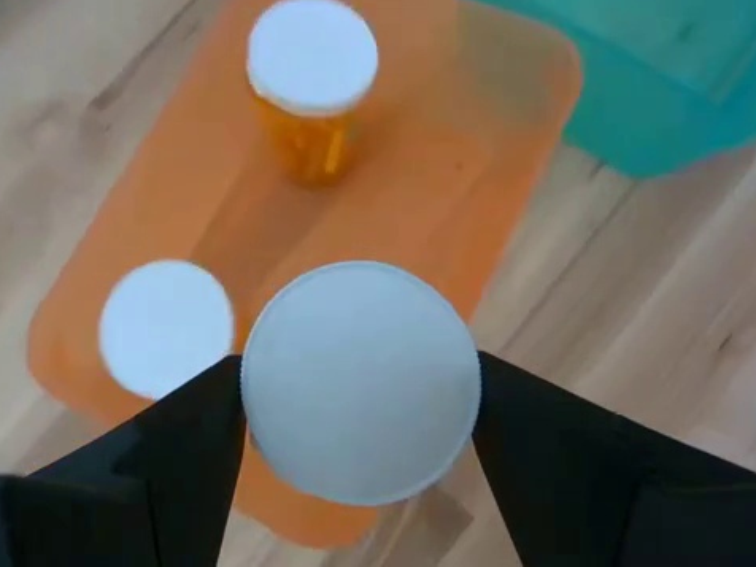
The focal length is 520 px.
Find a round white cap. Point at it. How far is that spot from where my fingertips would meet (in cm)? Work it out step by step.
Where the fingertips would meet: pixel (352, 376), depth ~ 11.0 cm
Round white cap: pixel (167, 312), depth ~ 16.7 cm
Ahead = object depth - fingertip depth = 16.7 - 11.0 = 5.7 cm
Right of the fingertips ~ -5.5 cm
Down from the fingertips ~ -1.1 cm
Total distance = sqrt(ahead**2 + right**2 + down**2) = sqrt(5.7**2 + (-5.5)**2 + (-1.1)**2) = 8.0 cm
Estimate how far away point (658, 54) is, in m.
0.240
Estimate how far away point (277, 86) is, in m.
0.175
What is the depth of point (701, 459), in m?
0.060
